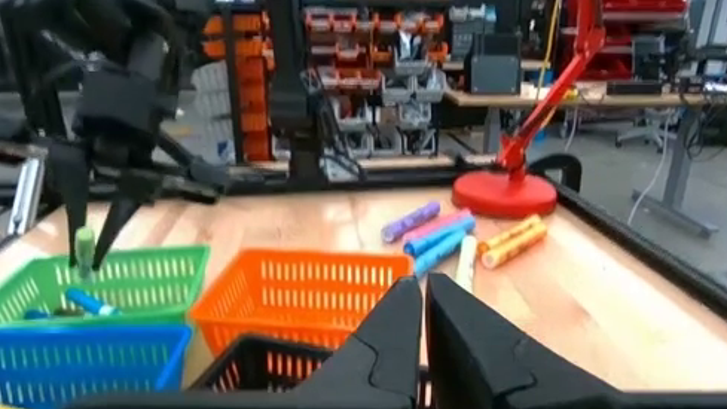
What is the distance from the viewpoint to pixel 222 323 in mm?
330

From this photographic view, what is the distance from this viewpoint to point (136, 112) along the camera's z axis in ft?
1.12

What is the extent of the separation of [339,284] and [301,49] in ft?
1.24

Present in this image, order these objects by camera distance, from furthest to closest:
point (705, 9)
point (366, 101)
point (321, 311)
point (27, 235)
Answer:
point (705, 9) > point (366, 101) > point (27, 235) > point (321, 311)

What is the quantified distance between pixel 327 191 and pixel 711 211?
2760 millimetres

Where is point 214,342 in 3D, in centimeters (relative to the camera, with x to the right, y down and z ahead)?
(-10.5, 9.7, 34.0)

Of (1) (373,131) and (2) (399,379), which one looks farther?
(1) (373,131)

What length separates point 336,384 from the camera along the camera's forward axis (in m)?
0.06

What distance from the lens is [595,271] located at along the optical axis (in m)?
0.51

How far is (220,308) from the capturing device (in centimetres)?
37.4

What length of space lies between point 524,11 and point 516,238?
354.3 centimetres

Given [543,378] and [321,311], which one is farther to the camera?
[321,311]

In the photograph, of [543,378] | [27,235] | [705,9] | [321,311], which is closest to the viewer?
[543,378]

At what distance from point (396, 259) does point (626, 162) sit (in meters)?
3.66

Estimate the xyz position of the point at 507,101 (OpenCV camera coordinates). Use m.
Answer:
(0.649, -0.460, 2.171)

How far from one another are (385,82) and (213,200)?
1.92 metres

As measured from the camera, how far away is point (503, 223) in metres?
0.63

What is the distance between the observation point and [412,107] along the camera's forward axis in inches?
89.40

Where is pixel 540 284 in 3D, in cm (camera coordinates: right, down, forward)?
(17.7, 8.0, 48.0)

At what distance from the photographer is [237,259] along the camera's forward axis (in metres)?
0.41

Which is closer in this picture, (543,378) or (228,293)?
(543,378)

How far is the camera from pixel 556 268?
1.684 ft

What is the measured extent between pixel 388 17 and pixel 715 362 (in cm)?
207.9
